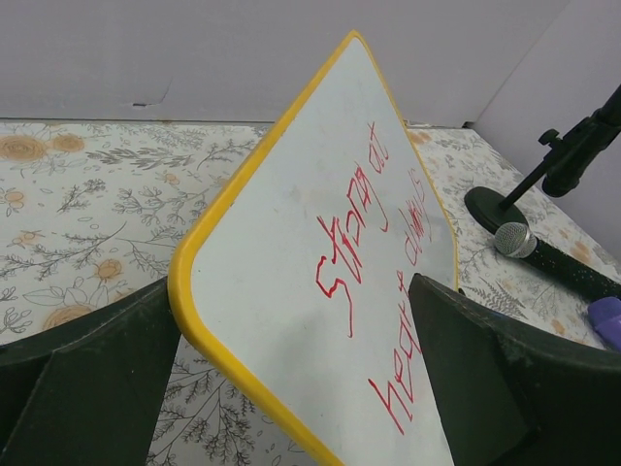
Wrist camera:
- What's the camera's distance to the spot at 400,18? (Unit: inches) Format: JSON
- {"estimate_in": 22.6}
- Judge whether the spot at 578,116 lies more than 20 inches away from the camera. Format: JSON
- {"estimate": true}
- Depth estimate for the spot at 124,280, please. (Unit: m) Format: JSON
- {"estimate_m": 0.309}
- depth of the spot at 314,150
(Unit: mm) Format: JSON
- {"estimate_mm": 227}
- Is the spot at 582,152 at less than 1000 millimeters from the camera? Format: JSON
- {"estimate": true}
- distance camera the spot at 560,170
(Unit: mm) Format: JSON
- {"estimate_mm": 596}
